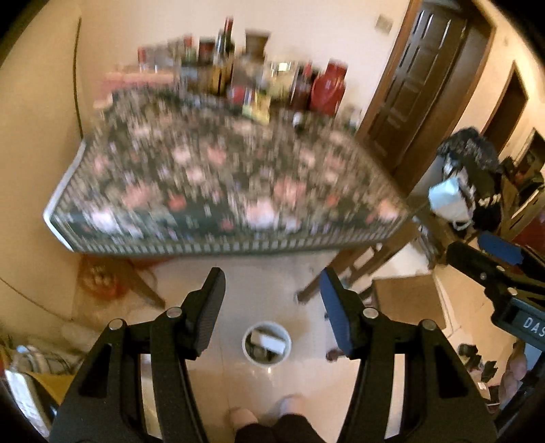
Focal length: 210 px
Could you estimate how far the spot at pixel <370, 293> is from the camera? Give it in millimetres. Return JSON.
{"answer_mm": 625}

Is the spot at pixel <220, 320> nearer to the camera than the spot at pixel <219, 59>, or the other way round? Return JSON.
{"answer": "spot at pixel <219, 59>"}

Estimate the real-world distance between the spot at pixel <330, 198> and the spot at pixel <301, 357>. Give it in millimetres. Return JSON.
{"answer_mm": 789}

